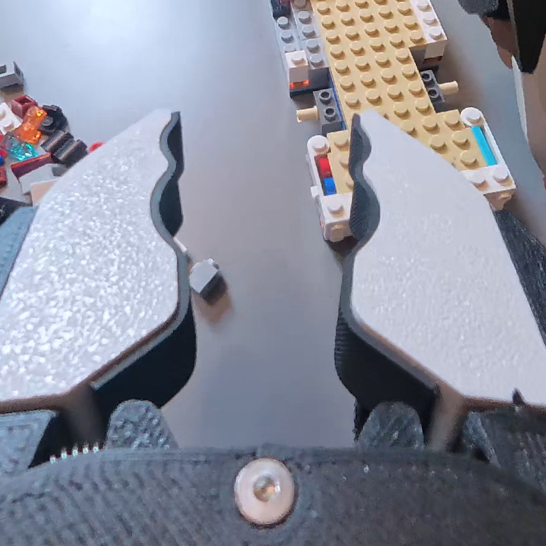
Give the depth of the surface at (110, 150) relative to the camera. Answer in centimetres.
Estimated at 10.4 centimeters.
What's the range from the camera to the surface at (242, 381) (centimetres)?
It's 17.3 centimeters away.
So which is further, the surface at (7, 435) or the surface at (462, 26)?
Farther: the surface at (462, 26)
the depth at the surface at (53, 228) (centimetres)?
Roughly 8.8 centimeters.
is the surface at (77, 302) nearer to camera compared to the surface at (207, 521)
Reply YES or NO.
NO
Measure the straight-line distance from the surface at (53, 228) to the surface at (110, 150). Answer in centimetres.
I'd say 2.5 centimeters.
